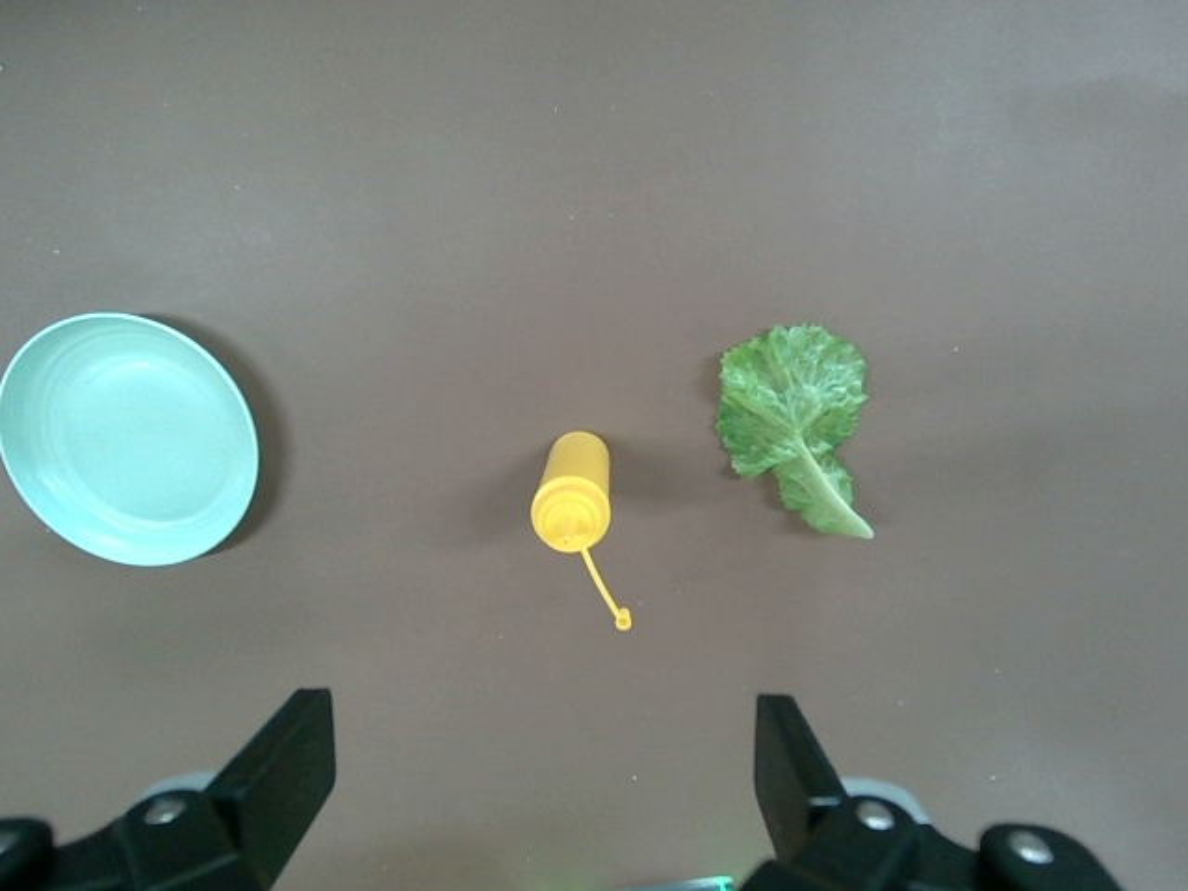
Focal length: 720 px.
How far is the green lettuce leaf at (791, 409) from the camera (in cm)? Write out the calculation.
Real size ≈ 13.8 cm
Opposite edges: (788, 328), (795, 509)
Size in the image = sqrt((795 - 788)^2 + (509 - 328)^2) = 181 px
Depth = focal length * real size / size in the image = 720 * 13.8 / 181 = 54.9 cm
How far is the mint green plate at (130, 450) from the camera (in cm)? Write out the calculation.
Real size ≈ 19.7 cm
Opposite edges: (129, 316), (129, 563)
Size in the image = 563 - 316 = 247 px
Depth = focal length * real size / size in the image = 720 * 19.7 / 247 = 57.4 cm
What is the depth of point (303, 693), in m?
0.144
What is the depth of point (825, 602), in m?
0.593
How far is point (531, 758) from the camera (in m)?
0.637
